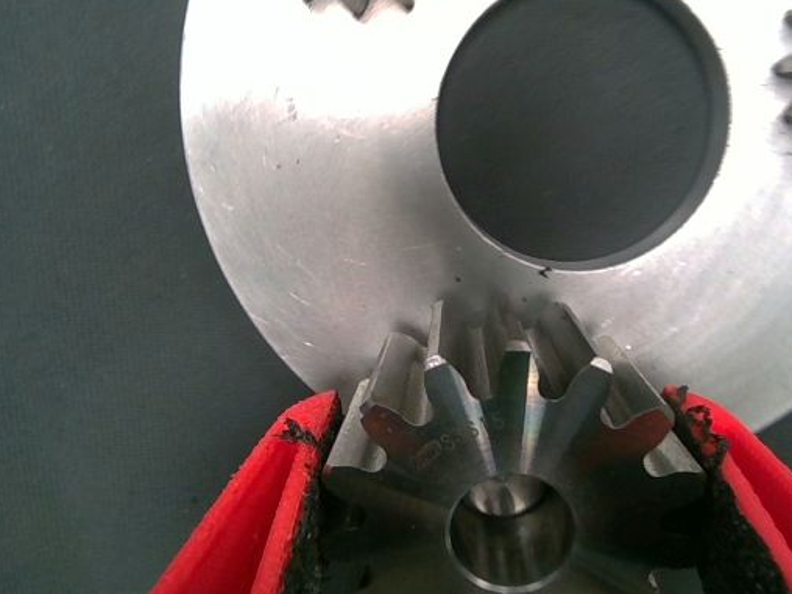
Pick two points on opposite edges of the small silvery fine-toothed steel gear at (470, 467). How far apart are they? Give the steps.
True size ≈ 4.7 cm
Edges: (326, 467), (699, 467)
Apparent size = 699 - 326 = 373 px
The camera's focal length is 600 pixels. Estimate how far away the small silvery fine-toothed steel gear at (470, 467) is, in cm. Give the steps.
Distance from the camera = focal length * true size / apparent size = 600 * 4.7 / 373 = 7.6 cm
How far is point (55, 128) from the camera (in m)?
0.110
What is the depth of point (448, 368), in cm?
7.3
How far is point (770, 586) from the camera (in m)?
0.063
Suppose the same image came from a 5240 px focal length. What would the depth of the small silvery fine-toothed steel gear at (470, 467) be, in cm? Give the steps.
Distance from the camera = focal length * true size / apparent size = 5240 * 4.7 / 373 = 66.0 cm
